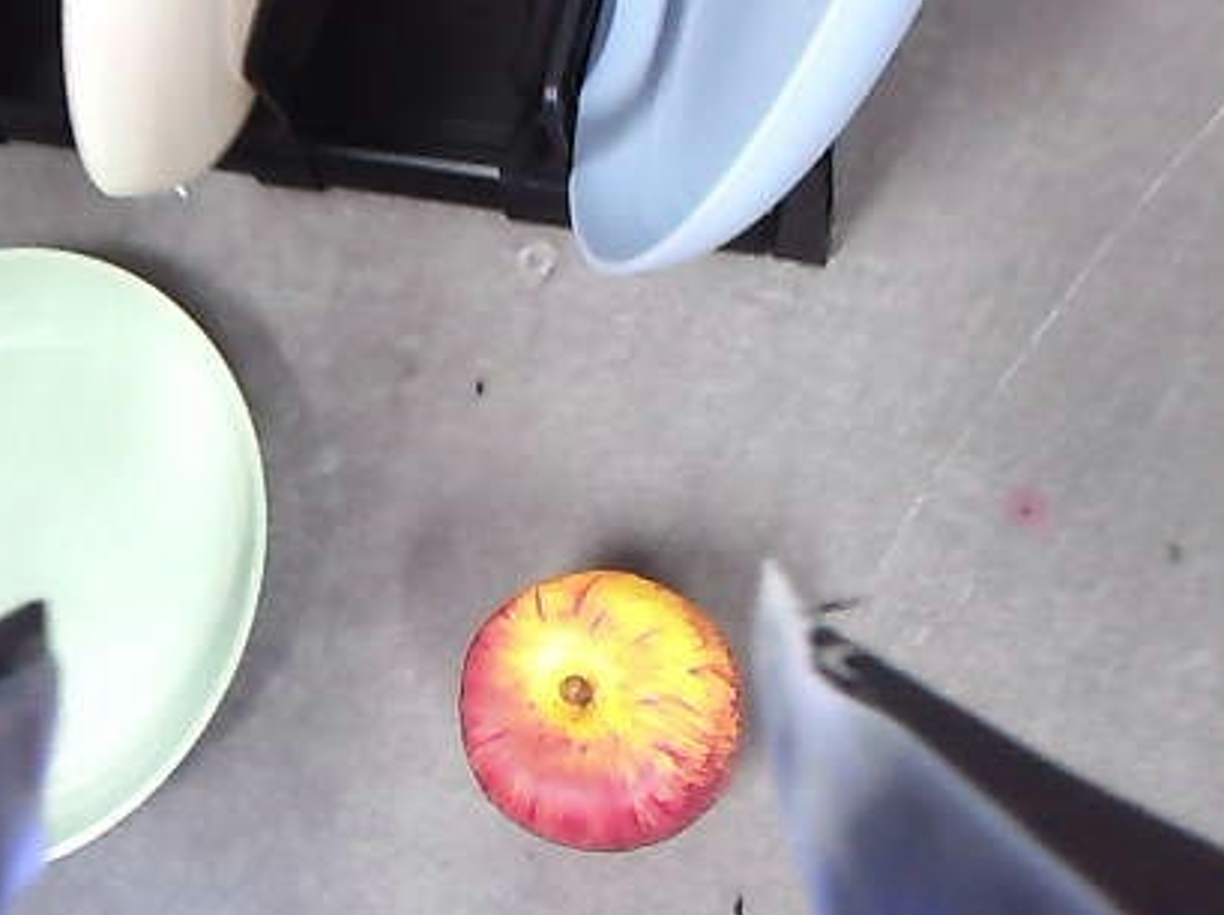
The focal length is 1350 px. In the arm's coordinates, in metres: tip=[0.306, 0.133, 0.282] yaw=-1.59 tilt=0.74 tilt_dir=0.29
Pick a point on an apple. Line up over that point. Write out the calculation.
Apple: at (606, 710)
Going straight down, the gripper lands at: (638, 760)
Gap right in the image ≈ -0.007 m
Gap up in the image ≈ 0.013 m
Image right, in the arm's axes = (cos(yaw), sin(yaw)) = (cos(-1.59), sin(-1.59)) = (-0.019, -1.000)
Image up, in the arm's axes = (-sin(yaw), cos(yaw)) = (1.000, -0.019)
Move = gap right × image right + gap up × image up = -0.007 × (-0.019, -1.000) + 0.013 × (1.000, -0.019) = (0.013, 0.007) m
Goal = tip + move = (0.306, 0.133) + (0.013, 0.007) = (0.319, 0.140) m
Length of the move = √(0.013² + 0.007²) = 0.015 m
Lined up before the move (within 0.02 m)? 0.015 < 0.02, so yes
